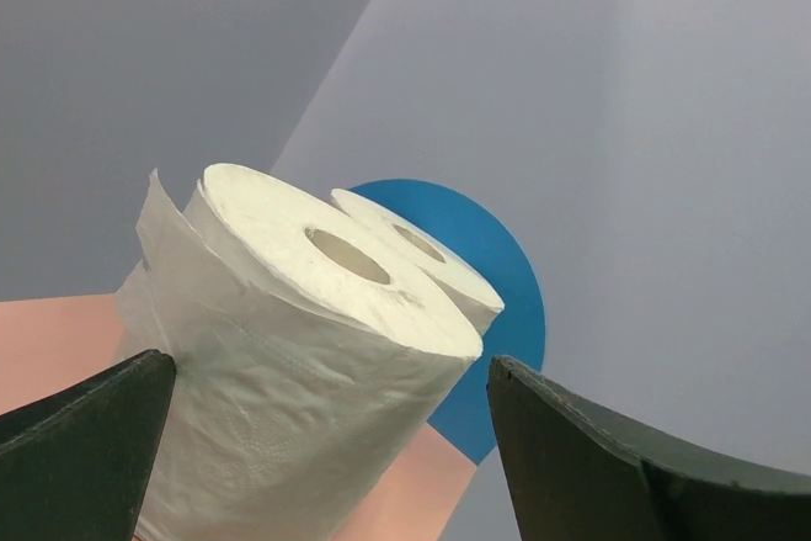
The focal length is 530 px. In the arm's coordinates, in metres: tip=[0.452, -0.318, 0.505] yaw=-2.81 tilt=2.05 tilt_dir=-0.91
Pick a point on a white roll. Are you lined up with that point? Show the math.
White roll: pixel (320, 341)
Going straight down, the gripper lands at: (327, 363)
Error right in the picture ≈ -0.008 m
Error up in the picture ≈ -0.017 m, ignoring height (the point only appears above the landing spot because of the viewpoint)
Picture right, in the arm's axes = (cos(yaw), sin(yaw)) = (cos(-2.81), sin(-2.81)) = (-0.946, -0.326)
Picture up, in the arm's axes = (-sin(yaw), cos(yaw)) = (0.326, -0.946)
Move = error right × picture right + error up × picture up = -0.008 × (-0.946, -0.326) + (-0.017) × (0.326, -0.946) = (0.002, 0.019) m
New position = tip + move = (0.452, -0.318) + (0.002, 0.019) = (0.454, -0.299) m
Distance to move = √(0.002² + 0.019²) = 0.019 m
Lined up (within 0.02 m)? 0.019 < 0.02, so yes
